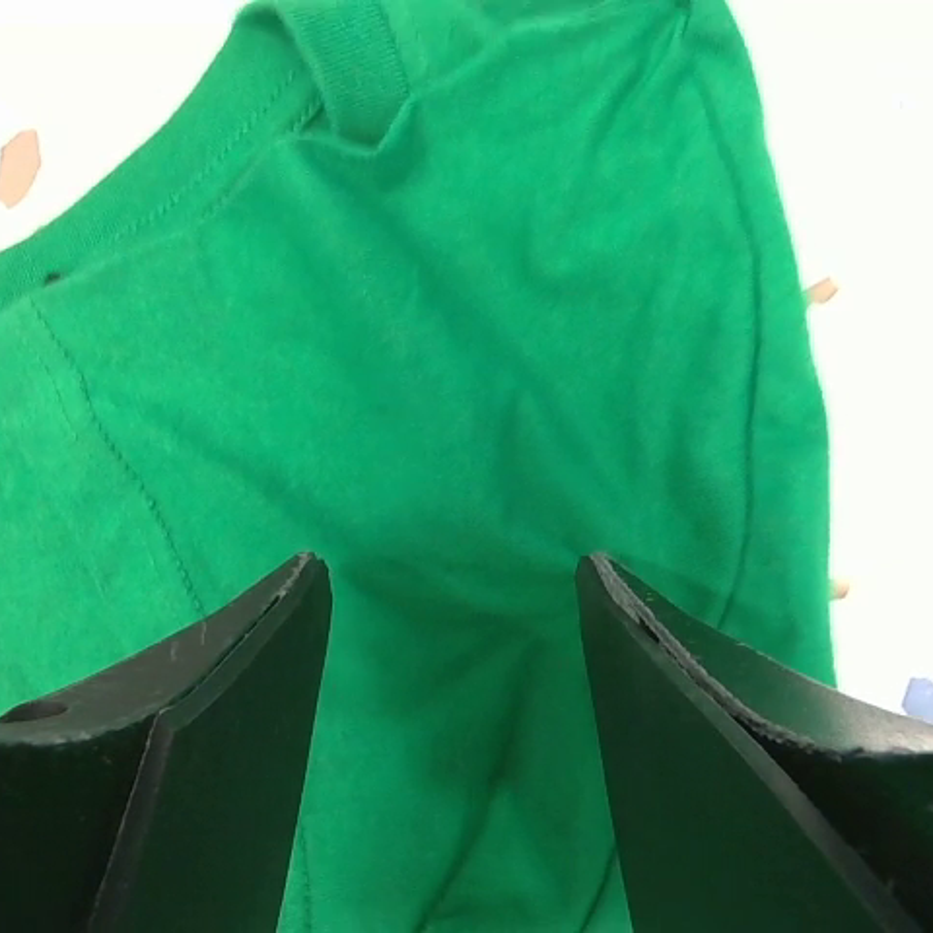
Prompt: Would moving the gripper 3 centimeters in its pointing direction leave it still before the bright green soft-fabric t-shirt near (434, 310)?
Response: yep

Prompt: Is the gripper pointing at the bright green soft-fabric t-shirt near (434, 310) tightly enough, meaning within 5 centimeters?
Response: yep

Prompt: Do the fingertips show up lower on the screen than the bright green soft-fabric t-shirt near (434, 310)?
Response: yep

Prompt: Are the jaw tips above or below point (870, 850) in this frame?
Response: above

